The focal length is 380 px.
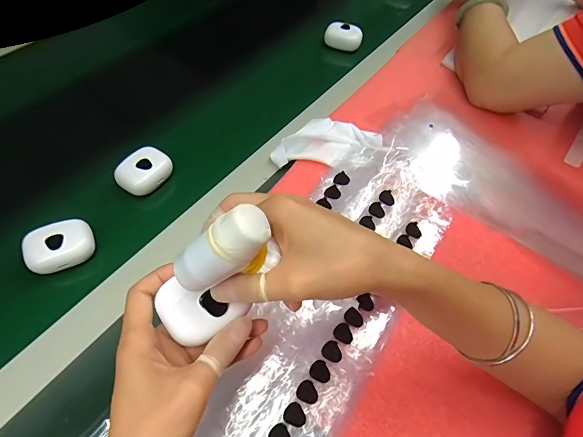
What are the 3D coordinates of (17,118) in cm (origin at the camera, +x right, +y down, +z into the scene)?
(-48.2, -17.6, 66.2)

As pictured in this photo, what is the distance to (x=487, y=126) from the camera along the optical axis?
19.82 inches

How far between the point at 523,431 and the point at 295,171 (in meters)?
0.317

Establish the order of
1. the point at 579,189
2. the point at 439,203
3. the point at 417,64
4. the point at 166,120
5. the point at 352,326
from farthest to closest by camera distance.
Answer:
the point at 166,120 → the point at 417,64 → the point at 579,189 → the point at 439,203 → the point at 352,326

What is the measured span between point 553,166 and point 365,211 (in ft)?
0.902

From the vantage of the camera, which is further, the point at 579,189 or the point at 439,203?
the point at 579,189

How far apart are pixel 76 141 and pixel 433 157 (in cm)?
69.7

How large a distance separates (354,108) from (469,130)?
0.510ft

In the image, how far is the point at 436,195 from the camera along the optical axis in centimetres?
42.6

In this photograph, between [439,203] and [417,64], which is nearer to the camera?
[439,203]

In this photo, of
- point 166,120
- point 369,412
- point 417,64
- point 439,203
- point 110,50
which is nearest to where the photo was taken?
point 369,412

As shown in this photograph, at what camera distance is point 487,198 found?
1.426ft

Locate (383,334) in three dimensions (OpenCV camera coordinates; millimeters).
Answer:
(82, 103, 334)

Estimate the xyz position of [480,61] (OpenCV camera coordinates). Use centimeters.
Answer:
(27.3, -22.8, 54.4)

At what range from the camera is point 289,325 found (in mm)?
327

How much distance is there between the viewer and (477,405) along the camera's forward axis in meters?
0.314

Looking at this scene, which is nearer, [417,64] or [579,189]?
[579,189]

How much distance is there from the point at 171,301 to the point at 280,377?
0.125 meters

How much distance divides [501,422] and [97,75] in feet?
2.883

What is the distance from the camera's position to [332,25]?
605mm

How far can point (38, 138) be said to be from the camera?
27.39 inches

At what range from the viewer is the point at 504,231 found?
1.327 ft

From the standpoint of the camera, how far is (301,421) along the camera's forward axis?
29.1 centimetres
